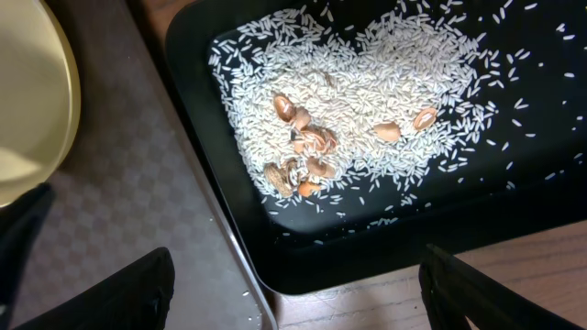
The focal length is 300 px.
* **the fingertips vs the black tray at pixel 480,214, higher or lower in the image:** lower
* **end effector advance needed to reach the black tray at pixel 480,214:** 10.2 centimetres
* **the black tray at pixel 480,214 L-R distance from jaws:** right 13.2 centimetres
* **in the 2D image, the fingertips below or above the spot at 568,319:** above
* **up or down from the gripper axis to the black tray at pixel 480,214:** down
